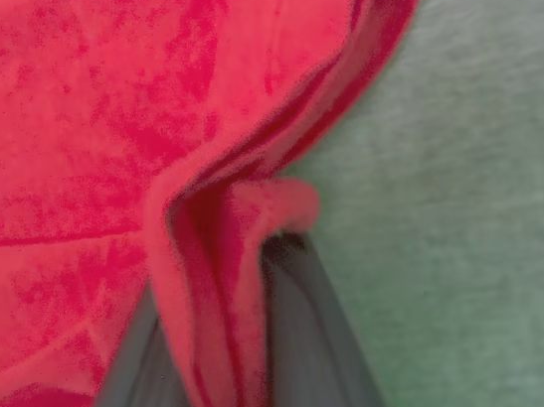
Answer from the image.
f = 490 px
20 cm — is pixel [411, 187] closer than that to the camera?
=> yes
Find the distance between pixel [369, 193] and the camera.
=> 9.9 cm
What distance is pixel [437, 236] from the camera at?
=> 9.8 cm
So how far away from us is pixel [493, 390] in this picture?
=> 9.9 cm
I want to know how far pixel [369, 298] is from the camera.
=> 10.0 cm
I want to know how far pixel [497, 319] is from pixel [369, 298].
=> 2.4 cm
